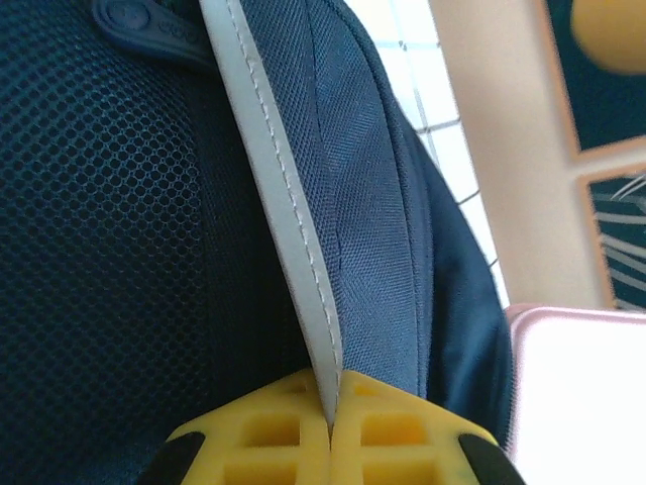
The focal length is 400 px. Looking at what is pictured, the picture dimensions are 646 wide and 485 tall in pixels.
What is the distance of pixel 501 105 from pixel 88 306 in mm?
614

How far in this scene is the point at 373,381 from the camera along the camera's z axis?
0.270 ft

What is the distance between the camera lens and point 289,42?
89mm

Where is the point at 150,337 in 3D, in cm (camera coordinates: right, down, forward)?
(-3.6, 2.0, 8.4)

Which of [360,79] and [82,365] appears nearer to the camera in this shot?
[82,365]

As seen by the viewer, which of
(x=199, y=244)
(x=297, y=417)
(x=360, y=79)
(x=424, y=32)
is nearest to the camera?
(x=297, y=417)

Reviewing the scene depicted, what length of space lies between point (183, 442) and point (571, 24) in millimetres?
627

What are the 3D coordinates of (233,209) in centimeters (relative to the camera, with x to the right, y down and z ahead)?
(-2.1, -0.8, 9.6)

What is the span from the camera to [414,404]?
0.241 ft

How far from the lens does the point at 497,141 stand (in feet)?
1.920

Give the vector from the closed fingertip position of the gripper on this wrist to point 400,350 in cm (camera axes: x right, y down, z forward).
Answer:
(2.1, -0.5, 1.9)

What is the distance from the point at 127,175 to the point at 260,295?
0.131ft

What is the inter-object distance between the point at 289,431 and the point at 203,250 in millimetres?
43

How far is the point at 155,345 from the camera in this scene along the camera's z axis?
0.085 meters

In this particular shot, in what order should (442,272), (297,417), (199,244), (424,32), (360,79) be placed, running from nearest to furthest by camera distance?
(297,417) → (199,244) → (360,79) → (442,272) → (424,32)

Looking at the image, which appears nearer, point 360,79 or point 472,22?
point 360,79

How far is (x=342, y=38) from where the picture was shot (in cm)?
10.8

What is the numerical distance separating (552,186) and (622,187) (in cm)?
8.0

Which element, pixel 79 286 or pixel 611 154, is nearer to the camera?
pixel 79 286

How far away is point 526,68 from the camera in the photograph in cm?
53.6

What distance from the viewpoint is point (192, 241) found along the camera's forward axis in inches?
3.55

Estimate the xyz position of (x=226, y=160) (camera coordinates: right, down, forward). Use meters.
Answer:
(-0.023, -0.020, 0.096)

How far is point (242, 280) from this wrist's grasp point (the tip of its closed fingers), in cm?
3.3

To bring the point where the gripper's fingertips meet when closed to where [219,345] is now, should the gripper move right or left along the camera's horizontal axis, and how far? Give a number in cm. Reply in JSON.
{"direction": "left", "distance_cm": 2.5}

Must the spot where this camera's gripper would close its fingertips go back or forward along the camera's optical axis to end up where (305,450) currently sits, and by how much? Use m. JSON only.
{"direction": "back", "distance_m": 0.034}

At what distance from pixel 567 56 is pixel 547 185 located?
0.168 metres

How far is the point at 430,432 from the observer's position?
6.5 cm
